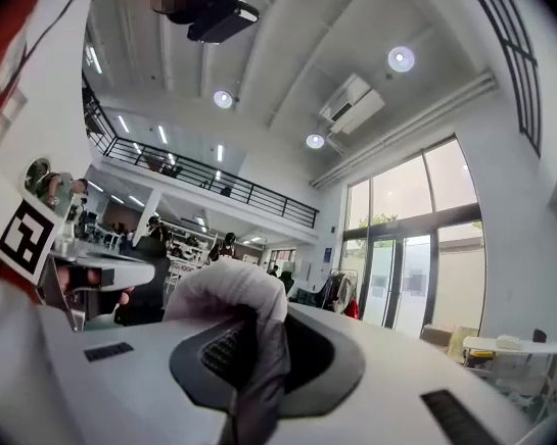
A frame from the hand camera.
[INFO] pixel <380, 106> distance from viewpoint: 9.7 ft
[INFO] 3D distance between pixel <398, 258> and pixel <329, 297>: 6.6 ft
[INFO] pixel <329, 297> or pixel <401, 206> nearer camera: Pixel <401, 206>
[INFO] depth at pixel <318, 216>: 19.4 ft
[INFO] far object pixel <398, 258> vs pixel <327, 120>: Pixel <327, 120>
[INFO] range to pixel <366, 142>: 14.0 ft
